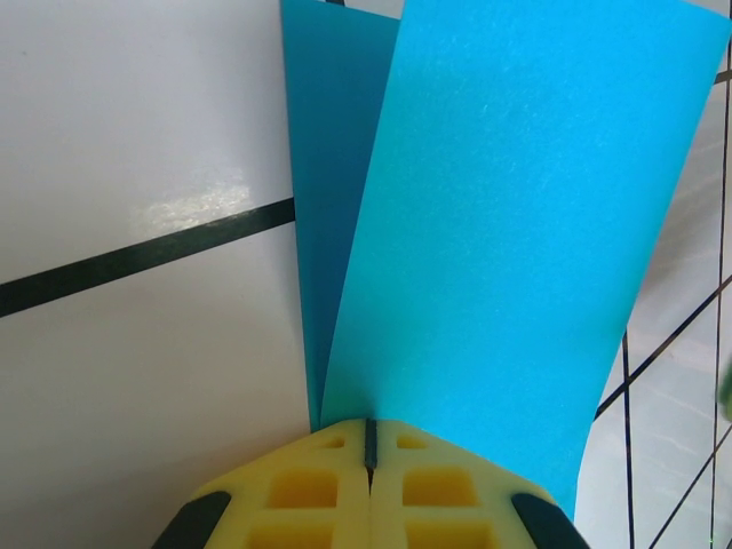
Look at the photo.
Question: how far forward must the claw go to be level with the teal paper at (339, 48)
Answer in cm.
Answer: 2.0 centimeters

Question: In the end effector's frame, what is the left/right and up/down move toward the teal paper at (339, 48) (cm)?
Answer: left 0.6 centimeters / up 7.3 centimeters

